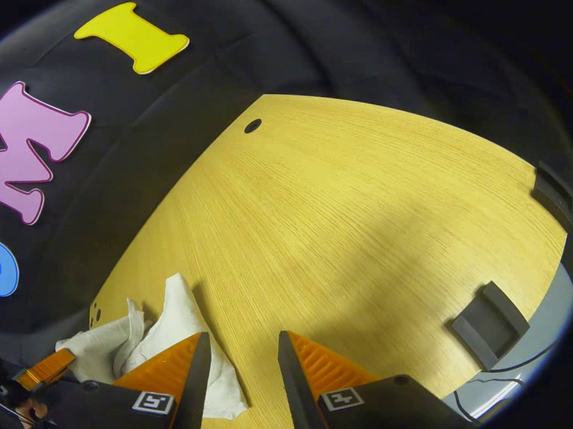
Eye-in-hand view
Which is nearer to the camera, would you say: point column 153, row 373 or point column 337, row 75?
Options: point column 153, row 373 | point column 337, row 75
point column 153, row 373

Which is nearer to the camera, would you say: point column 394, row 202 or point column 182, row 379?
Options: point column 182, row 379 | point column 394, row 202
point column 182, row 379

Which is nearer to the camera, would you say: point column 65, row 320 or point column 56, row 177?
Options: point column 65, row 320 | point column 56, row 177
point column 56, row 177

Camera-to-point column 177, row 238 range?
Options: 823 mm | 466 mm | 265 mm | 150 mm
466 mm

Between point column 337, row 75 and point column 177, row 238, what's the distance?
Options: 706 mm | 1459 mm | 491 mm | 1015 mm
706 mm

